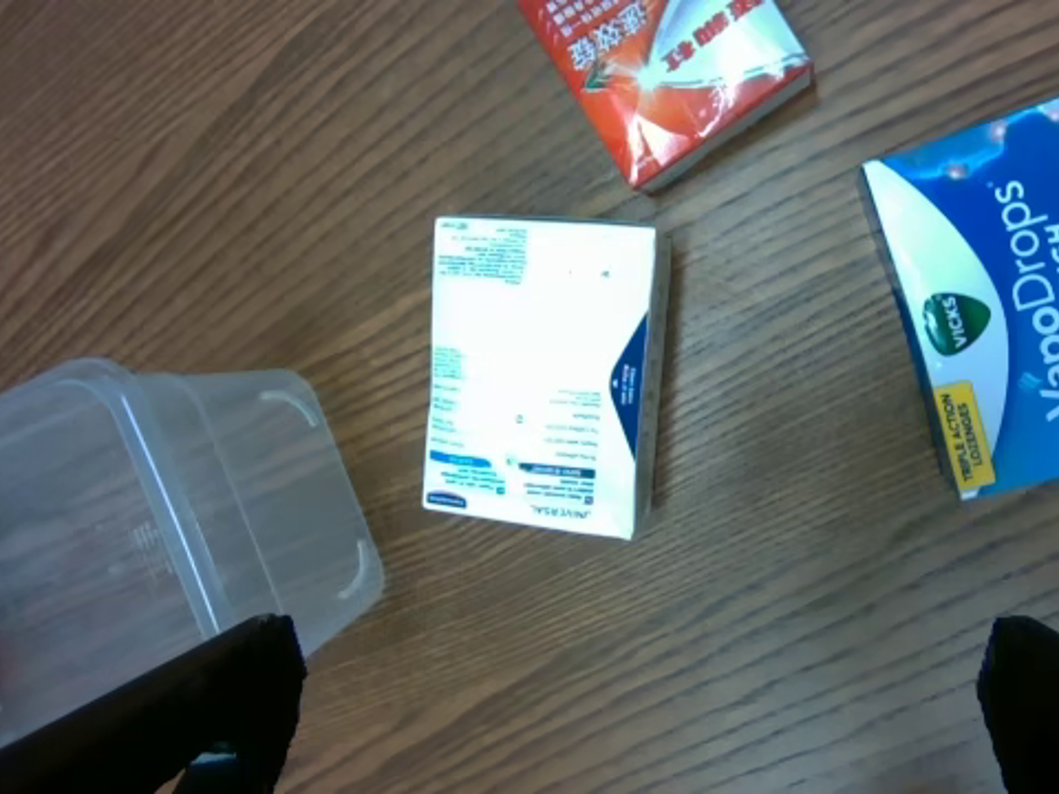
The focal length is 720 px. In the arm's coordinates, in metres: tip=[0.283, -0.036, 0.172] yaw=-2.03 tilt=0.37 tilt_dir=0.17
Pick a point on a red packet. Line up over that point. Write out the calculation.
Red packet: pixel (678, 67)
Going straight down, the gripper lands at: (742, 425)
Error right in the image ≈ -0.021 m
Error up in the image ≈ 0.122 m
Image right, in the arm's axes = (cos(yaw), sin(yaw)) = (cos(-2.03), sin(-2.03)) = (-0.443, -0.896)
Image up, in the arm's axes = (-sin(yaw), cos(yaw)) = (0.896, -0.443)
Move = error right × image right + error up × image up = -0.021 × (-0.443, -0.896) + 0.122 × (0.896, -0.443) = (0.119, -0.035) m
Target = tip + move = (0.283, -0.036) + (0.119, -0.035) = (0.402, -0.071) m
Distance to move = √(0.119² + (-0.035)²) = 0.124 m
Lined up to begin with (within 0.02 m)? 0.124 ≥ 0.02, so no
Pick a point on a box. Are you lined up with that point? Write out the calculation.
Box: pixel (1027, 210)
Going straight down, the gripper lands at: (742, 425)
Error right in the image ≈ 0.086 m
Error up in the image ≈ 0.074 m
Image right, in the arm's axes = (cos(yaw), sin(yaw)) = (cos(-2.03), sin(-2.03)) = (-0.443, -0.896)
Image up, in the arm's axes = (-sin(yaw), cos(yaw)) = (0.896, -0.443)
Move = error right × image right + error up × image up = 0.086 × (-0.443, -0.896) + 0.074 × (0.896, -0.443) = (0.028, -0.110) m
Target = tip + move = (0.283, -0.036) + (0.028, -0.110) = (0.311, -0.146) m
Distance to move = √(0.028² + (-0.110)²) = 0.114 m
Lined up (within 0.02 m)? 0.114 ≥ 0.02, so no
